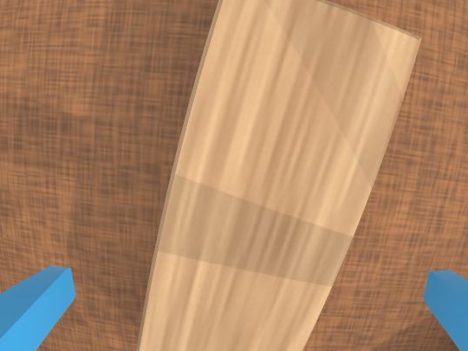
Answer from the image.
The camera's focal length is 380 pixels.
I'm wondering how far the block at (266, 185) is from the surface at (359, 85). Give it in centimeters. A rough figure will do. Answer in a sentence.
The direct distance between the surface at (359, 85) and the block at (266, 185) works out to 3 centimeters.
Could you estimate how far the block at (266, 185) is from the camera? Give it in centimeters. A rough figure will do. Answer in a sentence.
In camera coordinates, the block at (266, 185) has a depth of 9 centimeters.
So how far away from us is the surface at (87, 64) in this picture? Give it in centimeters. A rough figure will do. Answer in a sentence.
The distance between the lens and the surface at (87, 64) is 12 centimeters.
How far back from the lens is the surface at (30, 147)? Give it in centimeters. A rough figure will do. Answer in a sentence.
The surface at (30, 147) has a depth from the camera of 13 centimeters.
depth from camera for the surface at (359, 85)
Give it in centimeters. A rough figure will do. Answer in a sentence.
The surface at (359, 85) is at a depth of 8 centimeters.
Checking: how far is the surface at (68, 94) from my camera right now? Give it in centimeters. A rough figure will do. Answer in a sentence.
The surface at (68, 94) is at a depth of 13 centimeters.
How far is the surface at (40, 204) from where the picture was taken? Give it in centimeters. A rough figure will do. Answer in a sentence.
The camera's distance to the surface at (40, 204) comes out to 14 centimeters.
